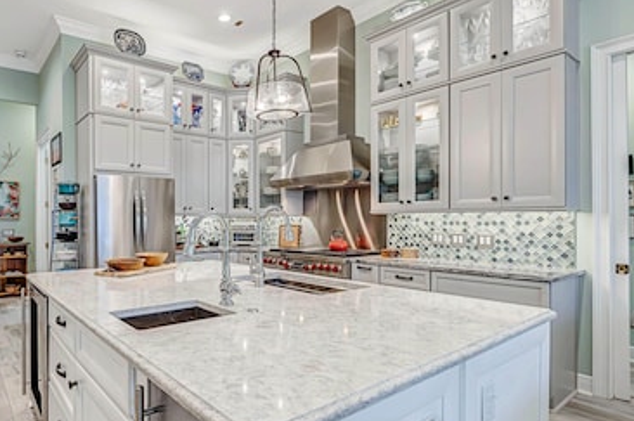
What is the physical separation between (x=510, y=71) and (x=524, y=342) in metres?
2.38

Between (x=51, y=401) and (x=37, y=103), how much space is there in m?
4.67

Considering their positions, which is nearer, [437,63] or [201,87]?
[437,63]

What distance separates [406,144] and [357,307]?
96.8 inches

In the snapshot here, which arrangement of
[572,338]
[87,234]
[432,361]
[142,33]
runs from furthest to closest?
[142,33], [87,234], [572,338], [432,361]

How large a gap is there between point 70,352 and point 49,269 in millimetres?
3930

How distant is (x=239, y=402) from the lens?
2.40 ft

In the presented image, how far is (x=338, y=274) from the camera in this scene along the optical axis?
380 cm

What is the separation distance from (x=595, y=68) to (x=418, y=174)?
4.24ft

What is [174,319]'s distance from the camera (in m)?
1.54

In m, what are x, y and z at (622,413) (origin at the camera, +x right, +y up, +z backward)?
(1.80, -1.26, -2.95)

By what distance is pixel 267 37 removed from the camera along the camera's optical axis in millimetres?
5065

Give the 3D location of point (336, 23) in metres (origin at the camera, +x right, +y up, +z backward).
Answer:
(0.14, 1.94, -4.48)

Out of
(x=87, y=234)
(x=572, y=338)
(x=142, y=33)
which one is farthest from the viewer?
(x=142, y=33)

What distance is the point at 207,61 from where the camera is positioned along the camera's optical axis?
213 inches

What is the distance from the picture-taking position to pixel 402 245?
4210 millimetres

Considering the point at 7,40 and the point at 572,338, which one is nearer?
the point at 572,338

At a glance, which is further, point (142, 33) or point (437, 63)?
point (142, 33)

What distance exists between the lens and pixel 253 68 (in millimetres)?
5598

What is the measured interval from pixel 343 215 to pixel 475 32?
2.01 m

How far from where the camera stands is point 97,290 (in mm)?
1769

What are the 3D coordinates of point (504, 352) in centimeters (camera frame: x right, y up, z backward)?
(54, -44, -139)

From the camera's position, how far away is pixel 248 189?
5.42 meters
